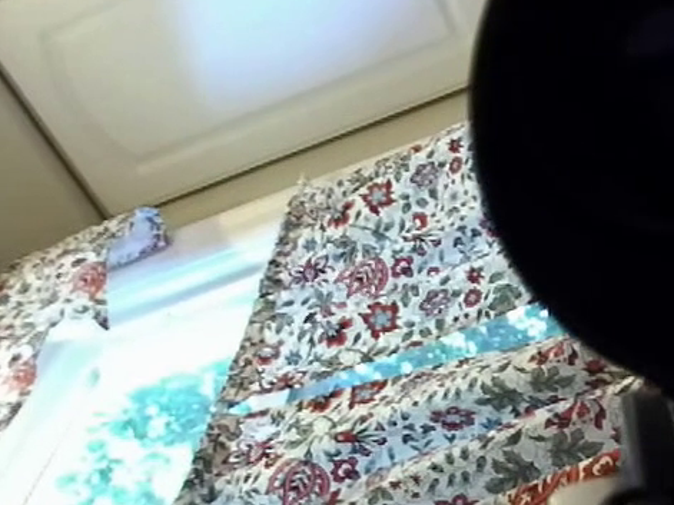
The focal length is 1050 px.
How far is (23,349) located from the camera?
6.030ft

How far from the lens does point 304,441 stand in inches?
42.96

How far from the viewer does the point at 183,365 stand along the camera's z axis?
182.7cm

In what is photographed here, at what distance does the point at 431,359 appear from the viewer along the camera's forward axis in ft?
3.65

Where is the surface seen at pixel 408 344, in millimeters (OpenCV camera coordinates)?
(79, 101, 1159)

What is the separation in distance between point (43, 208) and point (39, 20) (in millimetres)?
423

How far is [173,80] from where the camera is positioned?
2.42m

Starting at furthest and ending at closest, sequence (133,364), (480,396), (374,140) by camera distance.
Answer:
(374,140)
(133,364)
(480,396)

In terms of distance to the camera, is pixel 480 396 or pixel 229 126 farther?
pixel 229 126

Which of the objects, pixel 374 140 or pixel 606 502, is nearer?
pixel 606 502

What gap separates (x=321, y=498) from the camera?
100.4 cm

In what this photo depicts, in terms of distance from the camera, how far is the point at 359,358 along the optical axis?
119.0 cm

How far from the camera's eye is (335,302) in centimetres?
136.3

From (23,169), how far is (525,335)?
1743 mm

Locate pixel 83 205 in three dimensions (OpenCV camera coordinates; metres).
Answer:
(-0.558, -0.101, 2.575)

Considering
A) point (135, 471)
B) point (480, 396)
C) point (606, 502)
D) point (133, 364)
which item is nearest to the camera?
point (606, 502)

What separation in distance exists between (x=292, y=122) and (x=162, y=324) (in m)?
0.66

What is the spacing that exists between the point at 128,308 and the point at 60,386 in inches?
10.39

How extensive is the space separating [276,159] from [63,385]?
0.84 m

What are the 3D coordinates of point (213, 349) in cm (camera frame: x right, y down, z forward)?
(-19.5, 16.3, 179.9)

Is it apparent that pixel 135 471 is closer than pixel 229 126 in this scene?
Yes

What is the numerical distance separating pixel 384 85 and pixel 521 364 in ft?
4.74

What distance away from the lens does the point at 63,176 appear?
2556mm
